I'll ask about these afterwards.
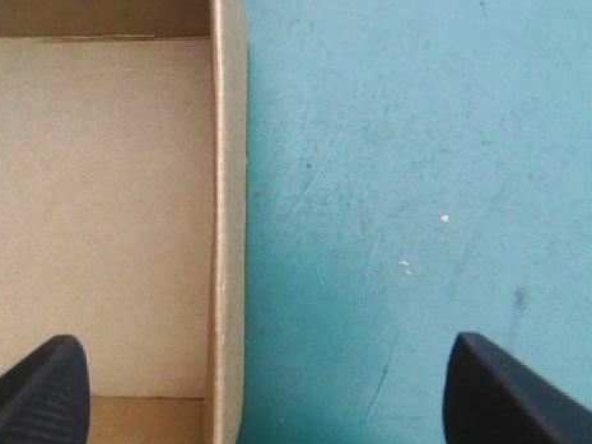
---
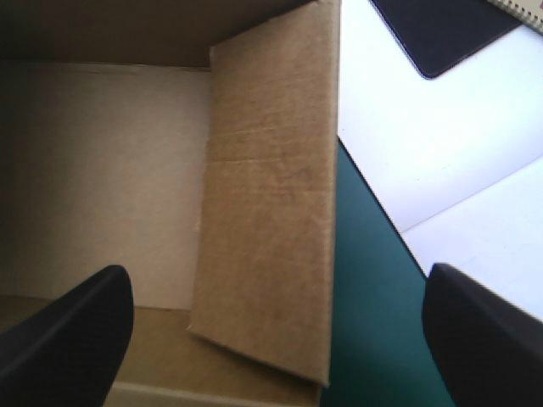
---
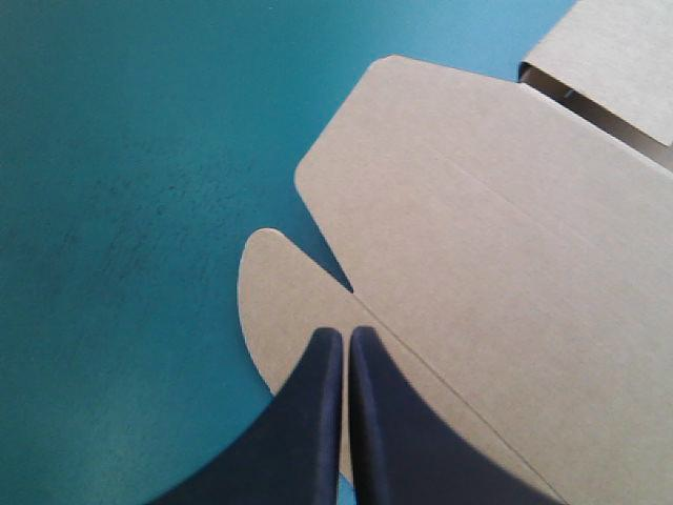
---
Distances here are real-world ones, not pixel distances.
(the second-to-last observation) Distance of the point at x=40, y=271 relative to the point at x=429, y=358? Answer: 27.7 centimeters
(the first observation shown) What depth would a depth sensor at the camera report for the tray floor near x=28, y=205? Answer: 31.0 centimeters
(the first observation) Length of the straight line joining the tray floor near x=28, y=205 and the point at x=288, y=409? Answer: 16.4 centimeters
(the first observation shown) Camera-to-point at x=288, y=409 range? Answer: 30.6 centimeters
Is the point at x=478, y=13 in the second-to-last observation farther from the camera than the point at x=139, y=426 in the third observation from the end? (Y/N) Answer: Y
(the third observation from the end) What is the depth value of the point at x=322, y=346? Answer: 30.8 centimeters
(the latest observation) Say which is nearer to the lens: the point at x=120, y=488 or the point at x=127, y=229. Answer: The point at x=120, y=488
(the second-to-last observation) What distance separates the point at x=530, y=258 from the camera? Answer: 29.3 centimeters
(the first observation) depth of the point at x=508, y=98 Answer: 31.6 centimeters
